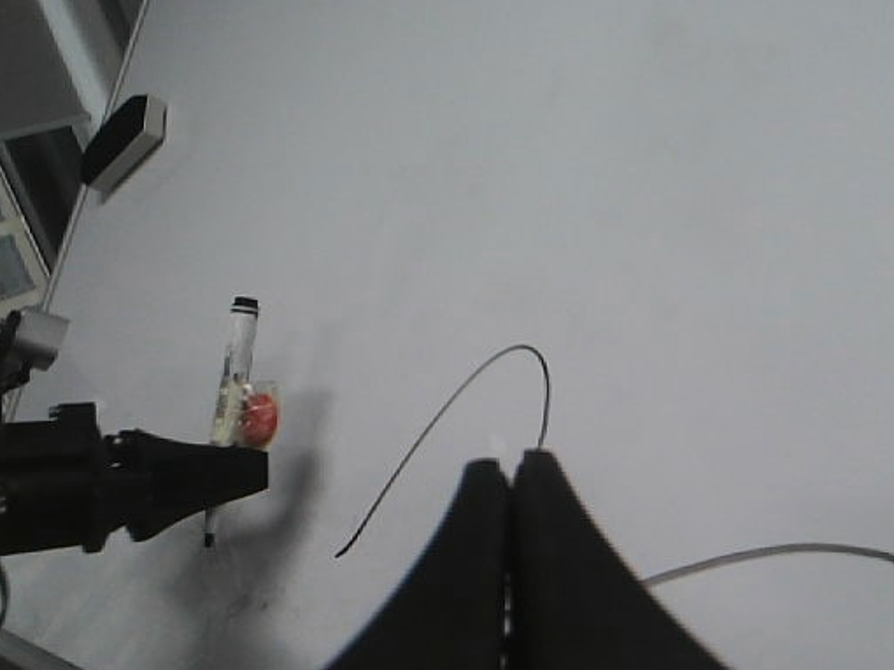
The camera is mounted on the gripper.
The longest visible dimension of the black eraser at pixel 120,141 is 0.10 m.
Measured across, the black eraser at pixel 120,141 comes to 0.05 m.
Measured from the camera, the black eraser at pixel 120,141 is 0.74 m away.
